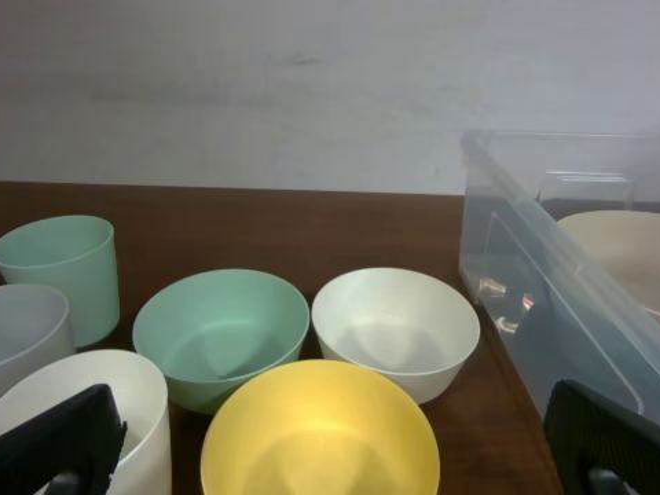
Is the yellow bowl at (316,426) farther from the camera or closer to it than the white cup at (145,457)?
Answer: farther
The yellow bowl at (316,426) stays where it is. Does the white cup at (145,457) need to be moved left or right to reach it?
Answer: right
which vertical way in the frame should the gripper move to stay clear of the yellow bowl at (316,426)?
Answer: up
